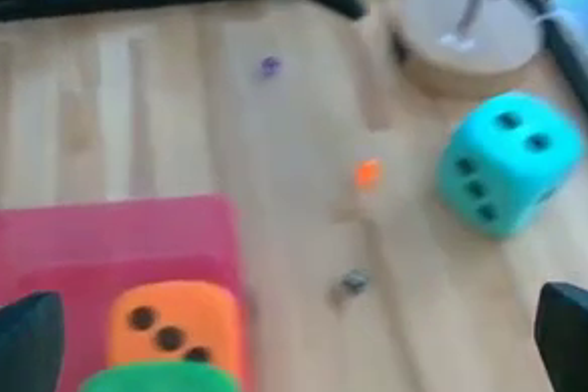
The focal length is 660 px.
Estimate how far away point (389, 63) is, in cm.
65.7
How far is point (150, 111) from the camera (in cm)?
61.5
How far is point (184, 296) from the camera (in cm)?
41.7
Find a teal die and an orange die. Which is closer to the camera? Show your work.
Teal die: at (514, 149), depth: about 49.0 cm
Orange die: at (174, 318), depth: about 40.8 cm
Compare the depths: 40.8 < 49.0
Closer to the camera: orange die
